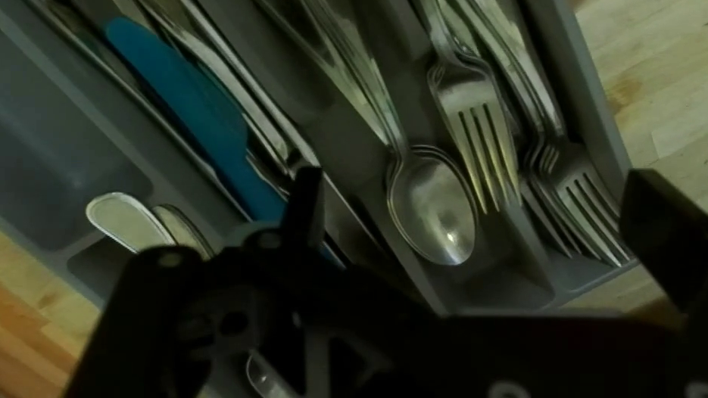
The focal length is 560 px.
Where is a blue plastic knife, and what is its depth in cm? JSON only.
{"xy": [191, 103], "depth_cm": 24.0}
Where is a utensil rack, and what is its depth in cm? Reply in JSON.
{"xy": [2, 107], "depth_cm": 25.2}
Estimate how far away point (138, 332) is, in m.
0.088
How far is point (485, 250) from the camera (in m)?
0.330
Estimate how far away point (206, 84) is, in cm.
24.5
